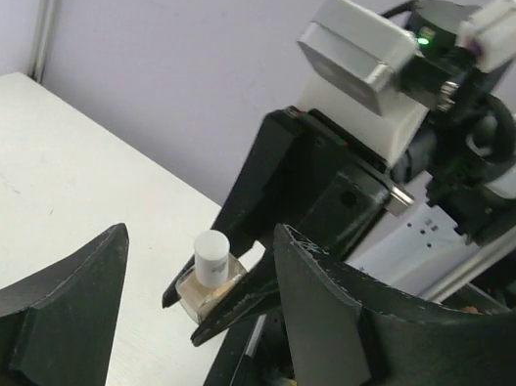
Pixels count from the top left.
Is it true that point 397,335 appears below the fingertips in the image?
Yes.
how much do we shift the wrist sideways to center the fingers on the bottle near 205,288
Something like 2 millimetres right.
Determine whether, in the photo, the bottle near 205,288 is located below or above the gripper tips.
The bottle near 205,288 appears below the gripper tips in the photo.
